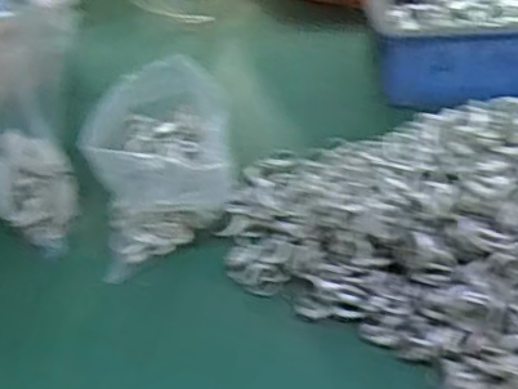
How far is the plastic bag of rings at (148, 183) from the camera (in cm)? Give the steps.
Endpoints: (154, 60), (154, 256)
Real size ≈ 12.6 cm
Size in the image = 256 - 60 = 196 px
Focal length ≈ 740 px
Depth = focal length * real size / size in the image = 740 * 12.6 / 196 = 47.6 cm
